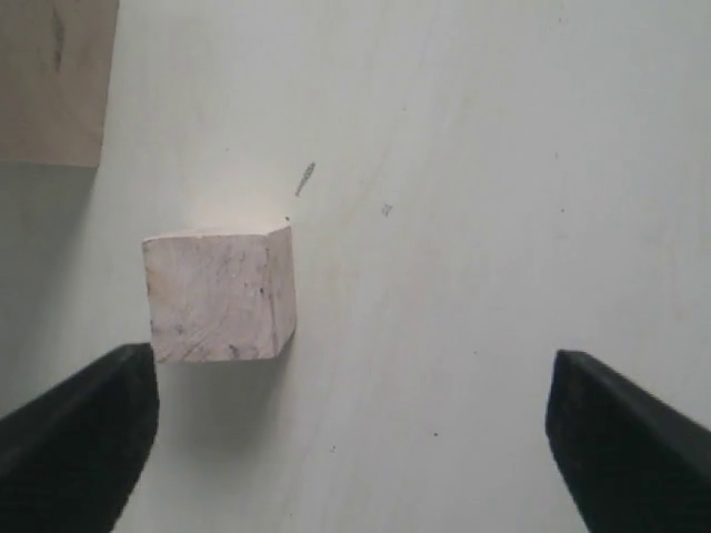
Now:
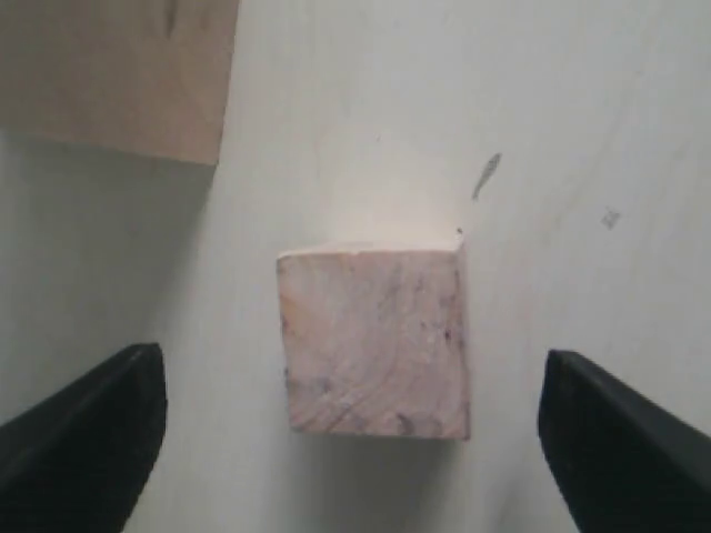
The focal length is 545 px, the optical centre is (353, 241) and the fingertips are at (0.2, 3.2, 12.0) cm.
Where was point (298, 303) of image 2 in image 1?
[159, 273]
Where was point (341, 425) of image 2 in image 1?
[191, 356]
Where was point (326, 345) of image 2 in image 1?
[179, 302]
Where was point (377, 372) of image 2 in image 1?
[215, 318]
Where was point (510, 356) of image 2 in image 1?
[322, 307]
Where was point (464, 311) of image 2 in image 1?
[279, 274]
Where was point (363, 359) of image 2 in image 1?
[206, 310]
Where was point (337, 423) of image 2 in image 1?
[188, 355]
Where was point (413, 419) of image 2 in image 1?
[239, 347]
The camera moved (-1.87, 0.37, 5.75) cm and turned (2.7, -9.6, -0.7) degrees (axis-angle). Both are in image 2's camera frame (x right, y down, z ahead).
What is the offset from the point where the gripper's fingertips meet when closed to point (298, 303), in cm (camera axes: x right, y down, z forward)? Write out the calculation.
In image 1: (159, 273)
Lens distortion: small
With the camera's turn undone = (159, 273) rotated by (-2.7, 9.6, 0.7) degrees = (256, 295)
Shift in x = 256 - 298 = -42 px
Pixels from centre = 256 - 353 = -97 px
Depth = (focal length × move right - pixels from centre × move ahead) / shift = (545 × (-1.87) - (-97) × 5.75) / (-42) = (-1019.15 - (-557.75)) / (-42) = -461.4 / (-42) = 11.0 cm
Right of the camera = (x - centre x) × depth / focal length = (298 - 353) × 11.0 / 545 = -1.1 cm
Down from the camera = (y - centre y) × depth / focal length = (303 - 241) × 11.0 / 545 = 1.3 cm
Offset = (right, down, depth) - fingertips = (-1.1, 1.3, 11.0) - (0.2, 3.2, 12.0) = (-1.3, -1.9, -1.0) cm
Between the fingers? no
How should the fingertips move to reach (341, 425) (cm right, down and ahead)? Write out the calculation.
In image 1: (191, 356)
Lens distortion: small
With the camera's turn undone = (191, 356) rotated by (-2.7, 9.6, 0.7) degrees = (284, 377)
Shift in x = 284 - 341 = -57 px
Pixels from centre = 284 - 353 = -69 px
Depth = (focal length × move right - pixels from centre × move ahead) / shift = (545 × (-1.87) - (-69) × 5.75) / (-57) = (-1019.15 - (-396.75)) / (-57) = -622.4 / (-57) = 10.9 cm
Right of the camera = (x - centre x) × depth / focal length = (341 - 353) × 10.9 / 545 = -0.2 cm
Down from the camera = (y - centre y) × depth / focal length = (425 - 241) × 10.9 / 545 = 3.7 cm
Offset = (right, down, depth) - fingertips = (-0.2, 3.7, 10.9) - (0.2, 3.2, 12.0) = (-0.4, 0.5, -1.1) cm
Between the fingers? yes
